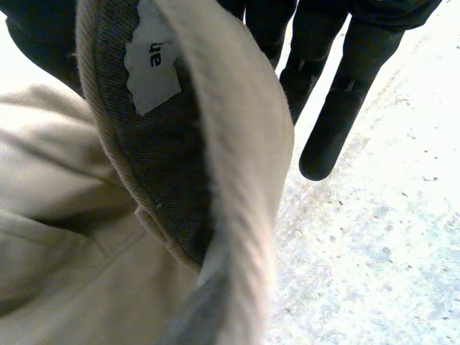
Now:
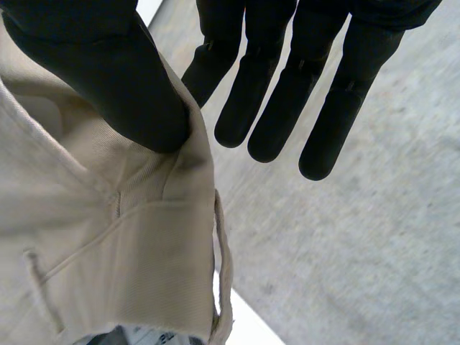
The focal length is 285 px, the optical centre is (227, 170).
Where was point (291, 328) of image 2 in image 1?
out of view
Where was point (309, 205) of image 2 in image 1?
[334, 275]
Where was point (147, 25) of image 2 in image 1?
hidden
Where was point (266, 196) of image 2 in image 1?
[286, 262]
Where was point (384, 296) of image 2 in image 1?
out of view
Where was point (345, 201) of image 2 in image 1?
[375, 274]
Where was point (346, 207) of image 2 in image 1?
[376, 281]
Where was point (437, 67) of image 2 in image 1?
out of view
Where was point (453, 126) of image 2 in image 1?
out of view
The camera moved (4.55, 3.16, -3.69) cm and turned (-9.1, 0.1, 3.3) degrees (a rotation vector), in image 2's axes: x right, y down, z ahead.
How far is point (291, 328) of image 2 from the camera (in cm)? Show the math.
In image 1: out of view, so can't triangulate
Estimated depth ≈ 66.4 cm
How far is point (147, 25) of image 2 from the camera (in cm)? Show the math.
In image 1: hidden, so can't triangulate
Estimated depth ≈ 91.1 cm
